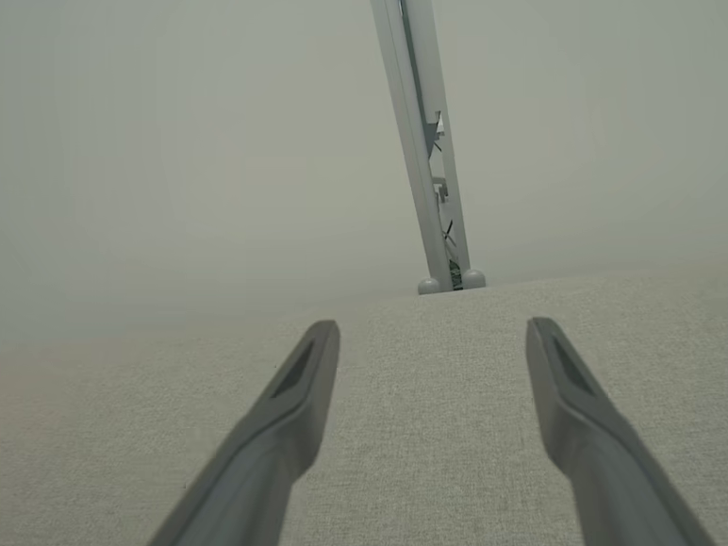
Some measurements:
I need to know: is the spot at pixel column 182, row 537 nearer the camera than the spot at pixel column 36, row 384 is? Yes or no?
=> yes
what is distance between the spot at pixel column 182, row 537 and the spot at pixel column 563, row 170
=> 70.6 centimetres
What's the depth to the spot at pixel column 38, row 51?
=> 71.4 centimetres
